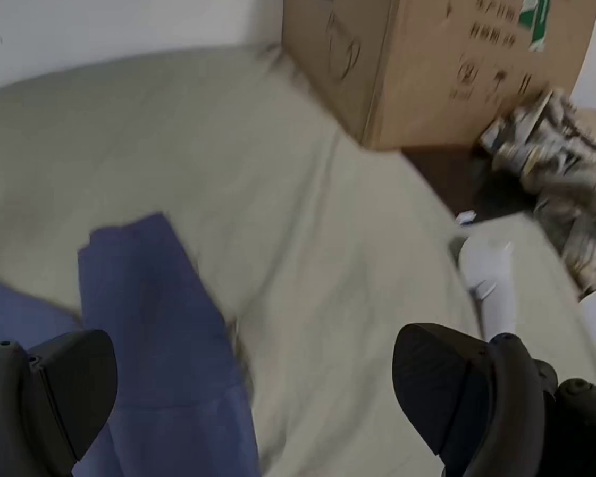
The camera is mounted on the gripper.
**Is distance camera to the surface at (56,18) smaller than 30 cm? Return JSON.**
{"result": false}

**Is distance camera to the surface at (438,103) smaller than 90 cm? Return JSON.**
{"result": true}

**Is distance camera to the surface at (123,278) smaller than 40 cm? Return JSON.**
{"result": true}

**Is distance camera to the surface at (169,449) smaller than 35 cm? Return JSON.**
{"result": true}

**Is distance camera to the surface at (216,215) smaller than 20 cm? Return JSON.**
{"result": false}

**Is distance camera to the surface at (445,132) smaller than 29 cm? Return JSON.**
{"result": false}

